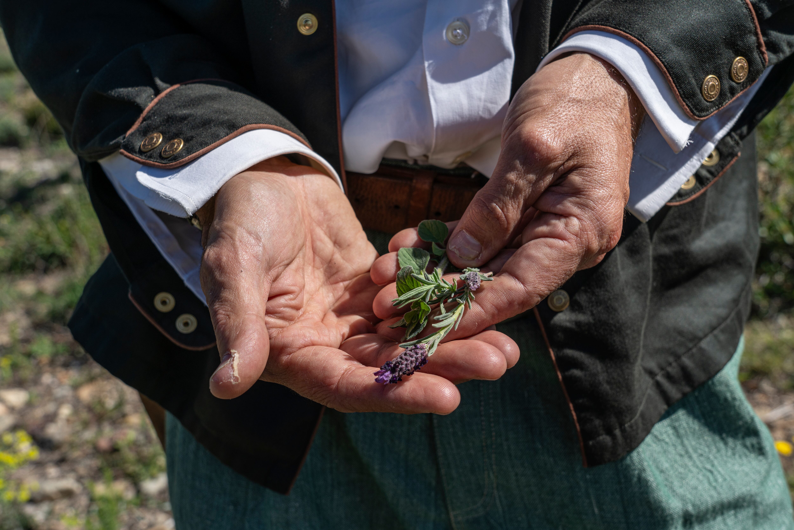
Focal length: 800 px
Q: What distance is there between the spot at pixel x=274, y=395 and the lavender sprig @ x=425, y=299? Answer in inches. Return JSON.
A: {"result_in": 5.4}
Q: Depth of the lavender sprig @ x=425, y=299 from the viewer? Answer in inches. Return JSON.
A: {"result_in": 15.7}
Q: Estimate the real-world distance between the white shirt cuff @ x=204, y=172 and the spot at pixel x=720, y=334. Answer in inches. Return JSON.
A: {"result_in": 12.3}
